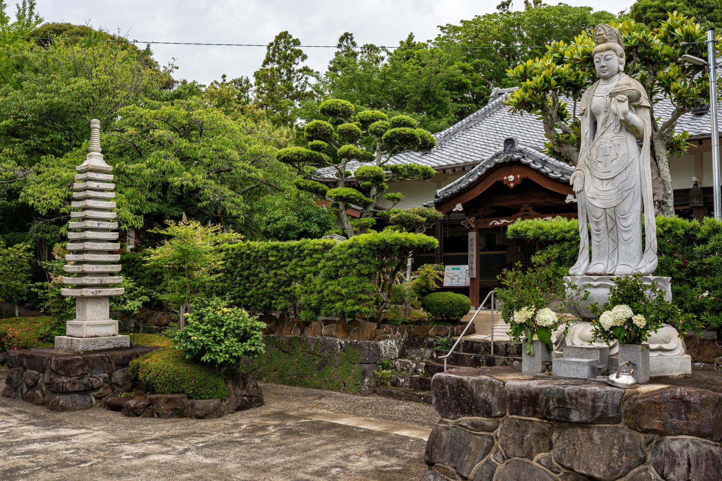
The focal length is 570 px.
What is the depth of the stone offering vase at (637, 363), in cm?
539.1
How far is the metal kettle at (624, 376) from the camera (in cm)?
514.5
